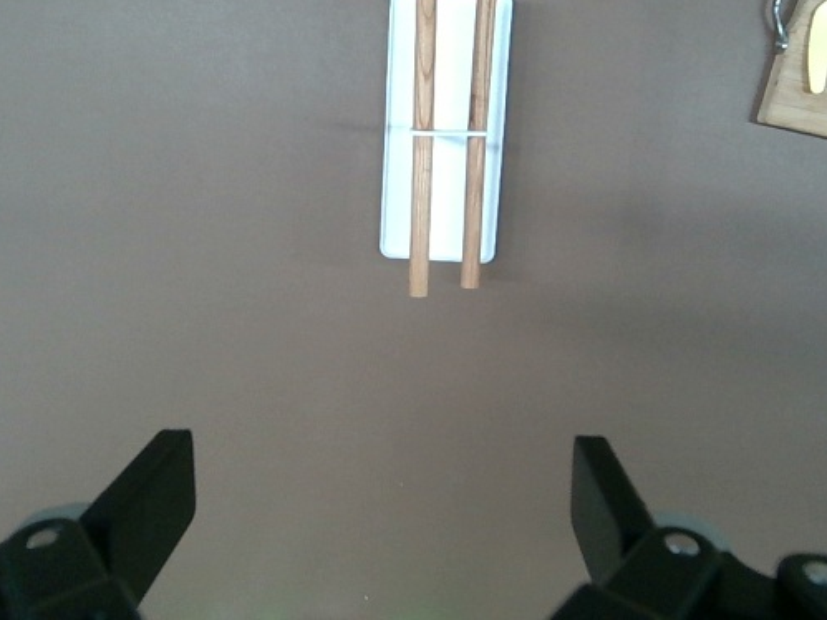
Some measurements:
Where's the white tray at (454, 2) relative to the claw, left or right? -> Right, no doubt.
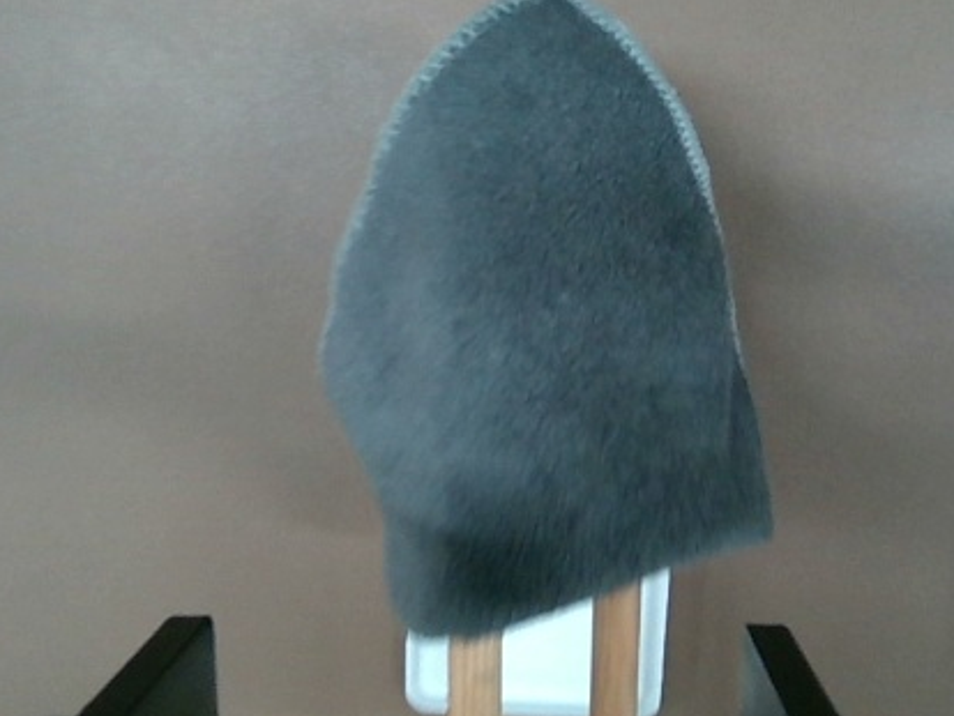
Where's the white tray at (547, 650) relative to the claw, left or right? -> Right, no doubt.
